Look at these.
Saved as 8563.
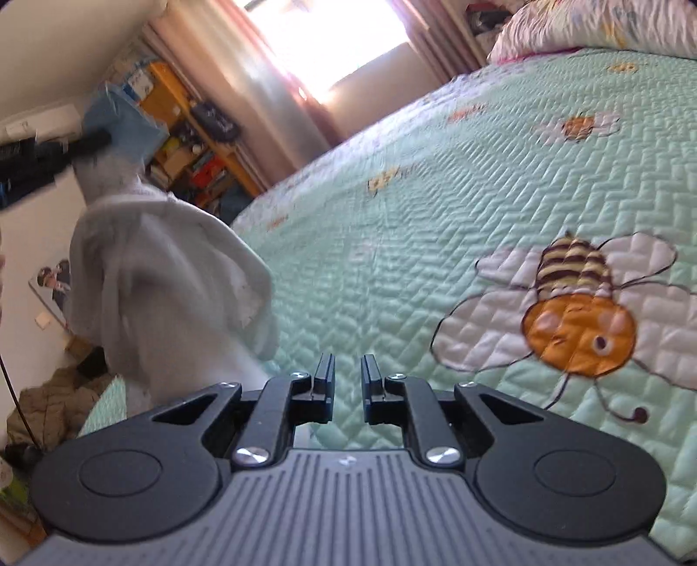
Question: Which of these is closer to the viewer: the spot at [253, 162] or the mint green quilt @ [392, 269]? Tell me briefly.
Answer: The mint green quilt @ [392, 269] sits closer.

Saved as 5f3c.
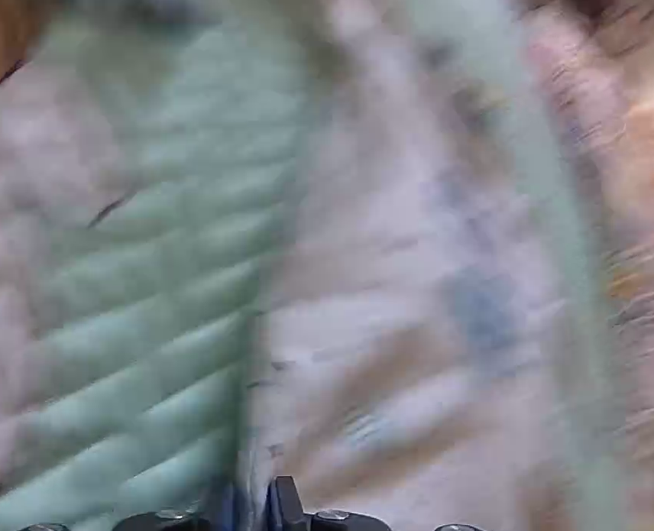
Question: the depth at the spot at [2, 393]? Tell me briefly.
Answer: Its depth is about 0.11 m.

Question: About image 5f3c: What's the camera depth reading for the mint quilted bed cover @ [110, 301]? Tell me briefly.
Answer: That's 0.15 m.

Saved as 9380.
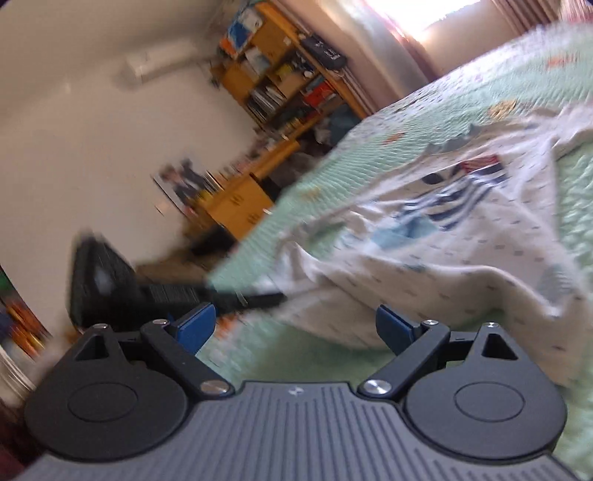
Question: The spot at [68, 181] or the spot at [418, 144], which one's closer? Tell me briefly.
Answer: The spot at [418, 144], by the look of it.

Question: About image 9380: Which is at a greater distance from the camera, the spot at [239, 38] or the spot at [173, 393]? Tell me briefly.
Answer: The spot at [239, 38].

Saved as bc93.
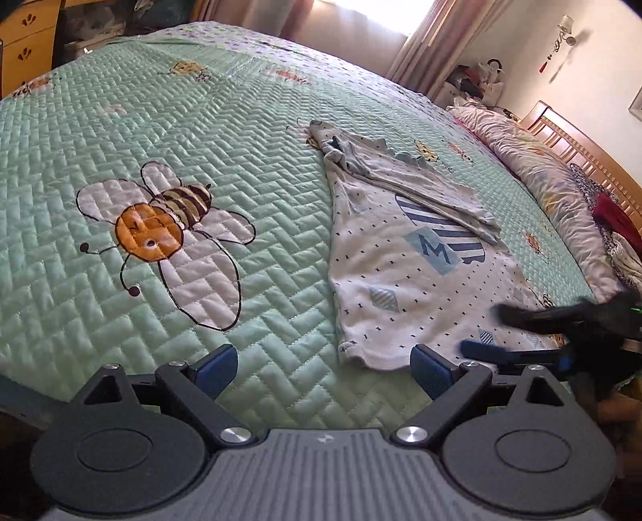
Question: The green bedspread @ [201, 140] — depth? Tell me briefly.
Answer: Roughly 0.32 m.

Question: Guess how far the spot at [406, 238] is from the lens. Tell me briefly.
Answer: About 0.34 m from the camera.

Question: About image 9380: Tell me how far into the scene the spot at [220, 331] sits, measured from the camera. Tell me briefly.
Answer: 0.46 m, roughly.

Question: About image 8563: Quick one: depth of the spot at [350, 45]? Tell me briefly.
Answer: 2.05 m from the camera.

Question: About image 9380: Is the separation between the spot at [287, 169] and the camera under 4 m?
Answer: Yes

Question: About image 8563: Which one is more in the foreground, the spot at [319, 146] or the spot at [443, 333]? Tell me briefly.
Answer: Should be the spot at [443, 333].

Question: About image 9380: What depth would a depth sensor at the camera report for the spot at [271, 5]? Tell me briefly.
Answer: It's about 1.92 m away.

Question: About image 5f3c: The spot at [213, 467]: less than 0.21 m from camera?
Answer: Yes

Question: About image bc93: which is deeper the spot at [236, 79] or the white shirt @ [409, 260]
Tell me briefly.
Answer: The more distant is the spot at [236, 79].

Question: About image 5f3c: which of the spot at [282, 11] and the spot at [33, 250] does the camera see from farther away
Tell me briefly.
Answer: The spot at [282, 11] sits farther back.

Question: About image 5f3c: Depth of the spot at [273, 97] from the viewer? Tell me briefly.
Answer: About 0.26 m from the camera.

